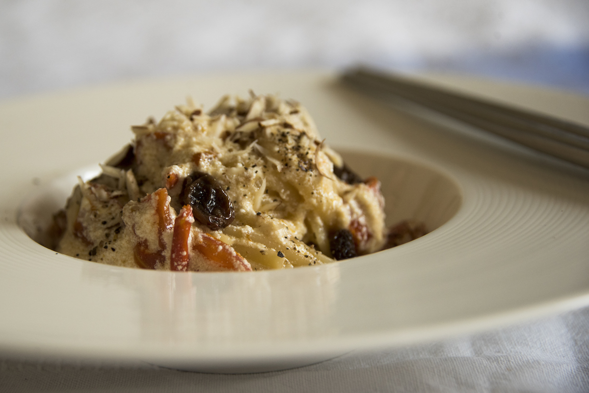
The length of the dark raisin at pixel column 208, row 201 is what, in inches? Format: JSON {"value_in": 0.6}
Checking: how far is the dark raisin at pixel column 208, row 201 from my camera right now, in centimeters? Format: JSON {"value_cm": 20.5}
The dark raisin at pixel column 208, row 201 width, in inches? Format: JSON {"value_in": 0.4}
